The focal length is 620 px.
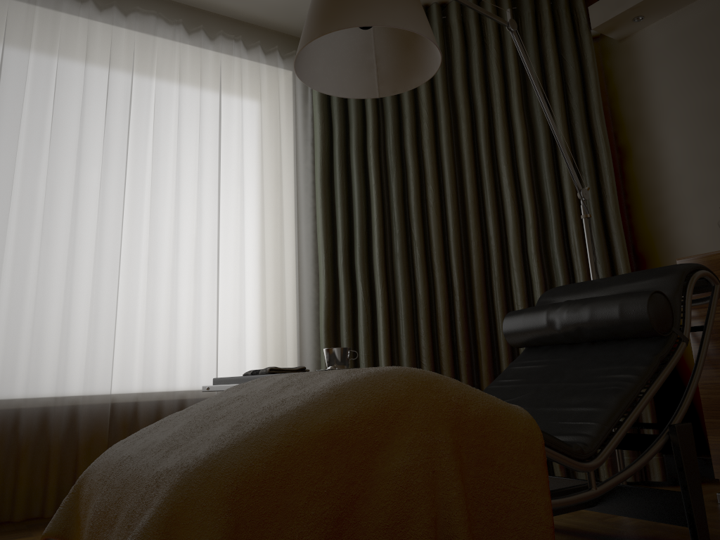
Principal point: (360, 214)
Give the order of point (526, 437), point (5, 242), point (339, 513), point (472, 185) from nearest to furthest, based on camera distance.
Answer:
point (339, 513), point (526, 437), point (5, 242), point (472, 185)

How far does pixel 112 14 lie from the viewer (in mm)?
3002

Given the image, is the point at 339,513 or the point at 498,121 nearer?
the point at 339,513

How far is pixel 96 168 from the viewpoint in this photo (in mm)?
2797

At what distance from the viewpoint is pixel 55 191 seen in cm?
266

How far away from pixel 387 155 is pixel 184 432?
7.34 ft

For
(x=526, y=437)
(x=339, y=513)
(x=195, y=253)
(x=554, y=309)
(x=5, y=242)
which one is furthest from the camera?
(x=195, y=253)

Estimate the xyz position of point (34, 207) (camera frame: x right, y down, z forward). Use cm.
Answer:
(-137, -3, 260)

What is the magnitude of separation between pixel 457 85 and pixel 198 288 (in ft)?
5.52

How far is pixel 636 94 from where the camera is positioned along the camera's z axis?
125 inches

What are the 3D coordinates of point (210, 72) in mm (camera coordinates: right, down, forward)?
(-780, -738, 3241)

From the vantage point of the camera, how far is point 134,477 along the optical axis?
110cm

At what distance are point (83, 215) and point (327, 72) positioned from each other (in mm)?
1363

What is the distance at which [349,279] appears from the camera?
3.14m

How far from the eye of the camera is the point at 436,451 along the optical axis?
1163mm

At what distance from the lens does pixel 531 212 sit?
3.05 metres

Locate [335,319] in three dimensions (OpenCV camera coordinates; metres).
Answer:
(-0.12, 0.54, 3.16)

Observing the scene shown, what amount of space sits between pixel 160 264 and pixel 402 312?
116 cm

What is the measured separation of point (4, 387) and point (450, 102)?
2.45m

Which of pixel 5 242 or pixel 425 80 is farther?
pixel 5 242

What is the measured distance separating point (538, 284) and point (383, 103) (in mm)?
1250

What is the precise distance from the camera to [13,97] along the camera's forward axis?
8.68 ft

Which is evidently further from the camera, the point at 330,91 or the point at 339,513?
the point at 330,91
